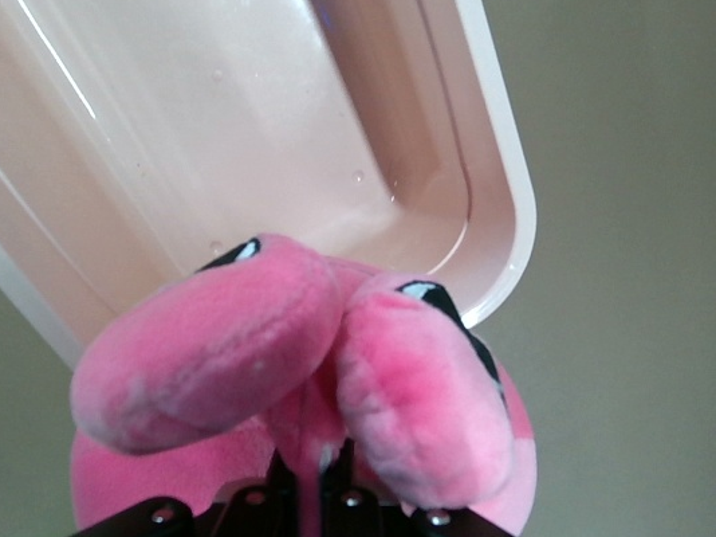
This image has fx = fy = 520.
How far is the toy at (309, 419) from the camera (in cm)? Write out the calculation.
Real size ≈ 10.2 cm
Edge pixels: (85, 357), (534, 482)
Apparent size = √((534 - 85)² + (482 - 357)²) = 466 px
Distance from the camera = focal length · real size / apparent size = 520 · 10.2 / 466 = 11.4 cm
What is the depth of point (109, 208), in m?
0.337
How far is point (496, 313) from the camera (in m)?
0.457
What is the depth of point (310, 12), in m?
0.332
